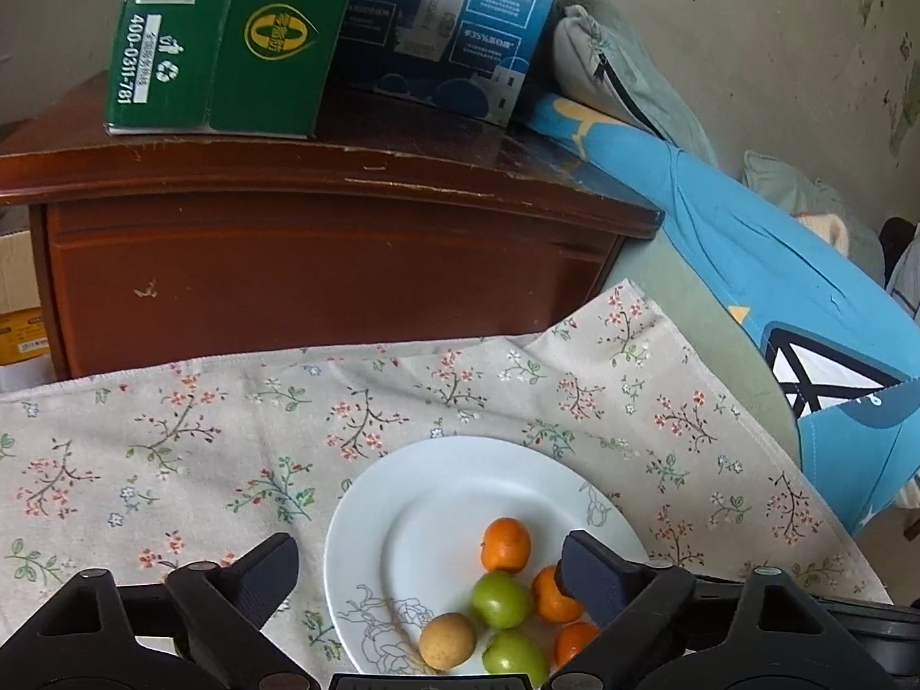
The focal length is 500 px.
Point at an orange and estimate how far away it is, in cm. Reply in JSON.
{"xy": [506, 541], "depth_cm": 26.2}
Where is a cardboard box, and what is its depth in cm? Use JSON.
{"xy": [432, 30], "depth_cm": 39.6}
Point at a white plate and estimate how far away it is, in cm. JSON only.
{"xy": [406, 526], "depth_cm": 28.2}
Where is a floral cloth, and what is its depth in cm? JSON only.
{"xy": [138, 475], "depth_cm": 25.3}
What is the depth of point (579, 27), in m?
0.352
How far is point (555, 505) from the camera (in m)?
0.324
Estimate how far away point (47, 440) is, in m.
0.243
